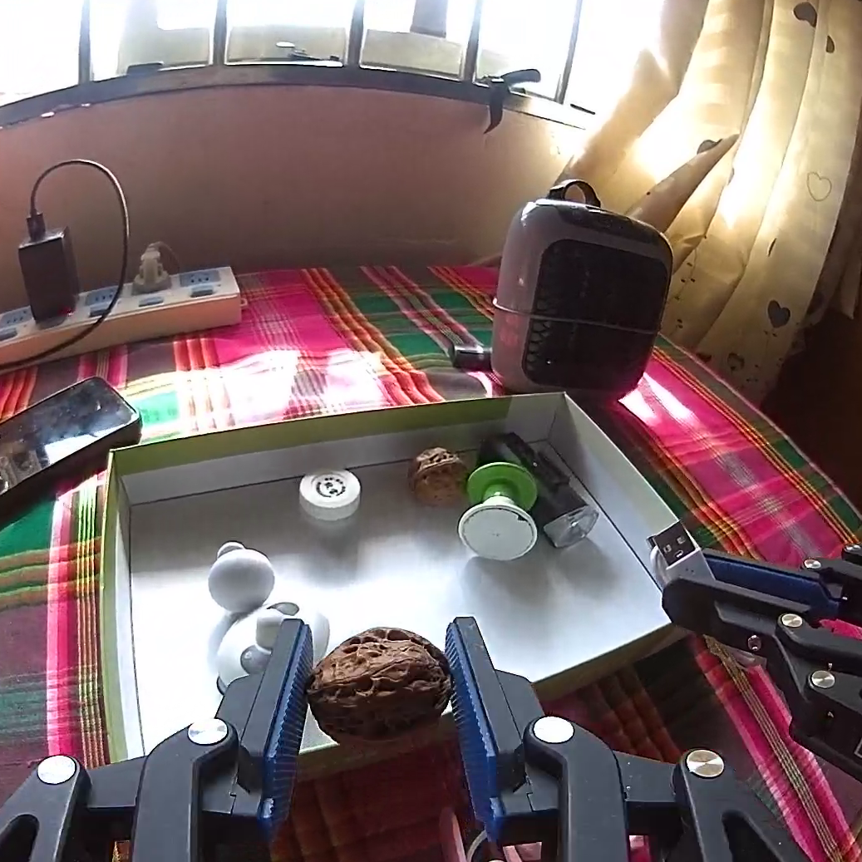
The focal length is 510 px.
From the viewpoint of someone facing the lens, which side is the white round cap @ (x=329, y=497) on when compared to the green-and-white spool, left or right?
Answer:
right
If a point cloud filter discards everything nearer than a cutoff distance, which of the green-and-white spool or the walnut could survive while the other is cut?
Answer:
the green-and-white spool
If I tell someone to run a cable straight from the camera to one object, which needs less cable, the walnut or the white round cap @ (x=329, y=497)?
Answer:
the walnut
If a robot that mixes up left and right were told to grab the one on the right in this view, which of the phone or the walnut would it grab?
Answer:
the phone
To stop the phone from being pushed sideways into the white round cap @ (x=329, y=497), which side of the phone should a stopper go on, left or right, as the camera sees it?
Answer:
right
Someone faces the lens and wants the power strip. Starting from the black flashlight, which way should they reach, their right or left?
Answer:
right
